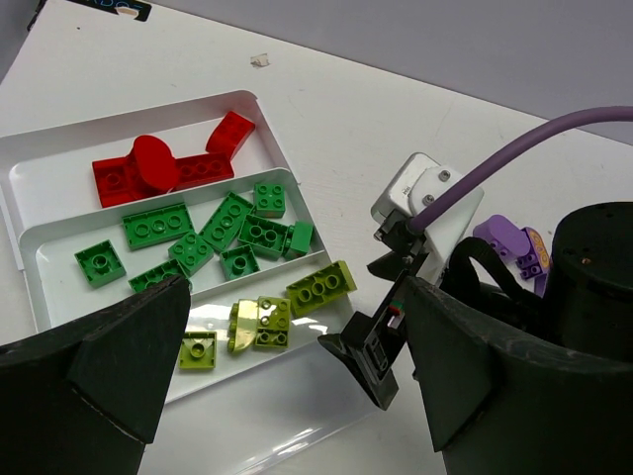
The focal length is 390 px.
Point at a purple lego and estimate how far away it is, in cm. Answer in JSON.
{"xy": [508, 241], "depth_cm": 47.7}
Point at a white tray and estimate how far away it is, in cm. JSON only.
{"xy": [55, 218], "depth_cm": 37.8}
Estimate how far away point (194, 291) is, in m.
0.384
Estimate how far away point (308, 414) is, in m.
0.370
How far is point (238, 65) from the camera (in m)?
0.512
